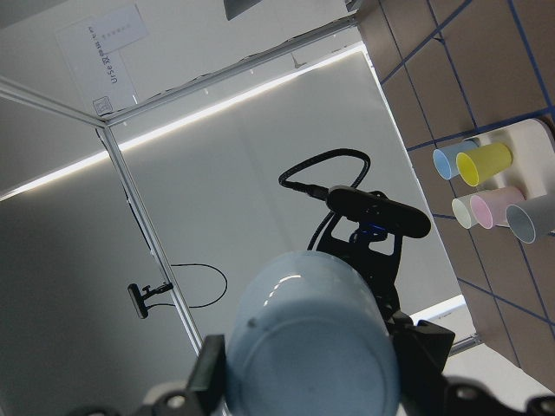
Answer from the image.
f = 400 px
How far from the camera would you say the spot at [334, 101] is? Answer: About 2419mm from the camera.
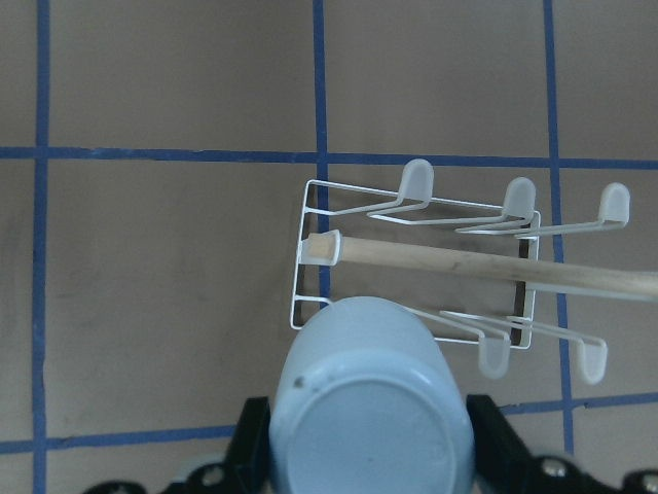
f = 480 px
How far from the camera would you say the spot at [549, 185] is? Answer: About 479mm from the camera.
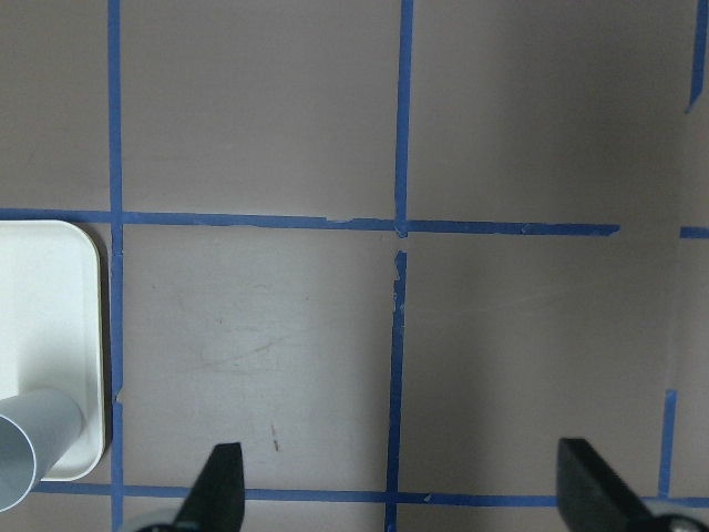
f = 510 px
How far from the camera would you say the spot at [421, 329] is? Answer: About 444mm from the camera.
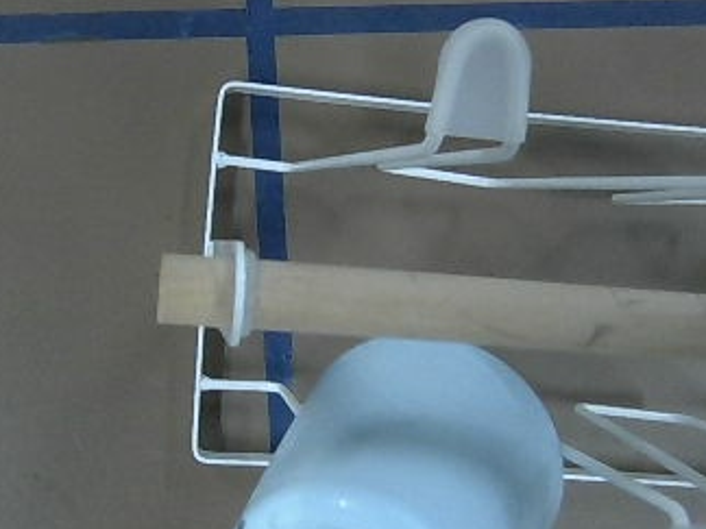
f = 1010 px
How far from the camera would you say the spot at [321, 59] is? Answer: About 366mm from the camera.
